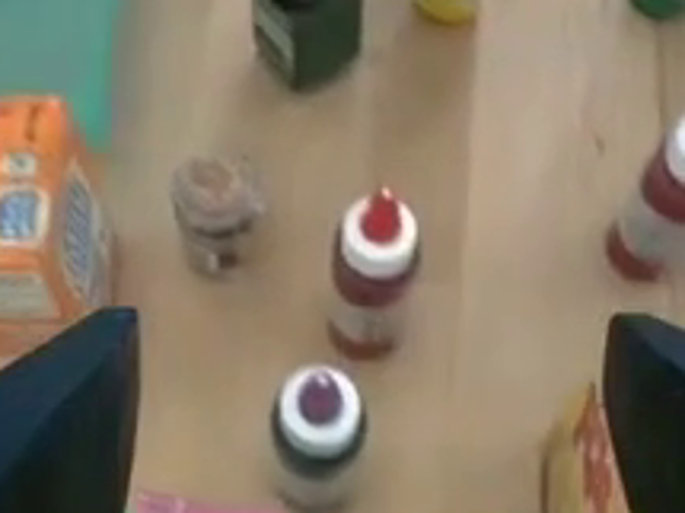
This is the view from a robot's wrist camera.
The distance from the camera to pixel (14,180) is 0.355 meters.
Along the camera's viewing axis, pixel (657,195) is 0.431 meters out.
The direct distance between pixel (657,195) and pixel (141,476) works out to 0.244 meters.
The z-distance from the camera to pixel (262,231) is 0.490 meters.
Pixel (654,297) has a depth from the camera of 0.482 meters.
From the viewpoint of this photo, pixel (141,476) is 0.438 meters away.
As far as I can tell, pixel (250,479) is 0.439 meters from the camera.
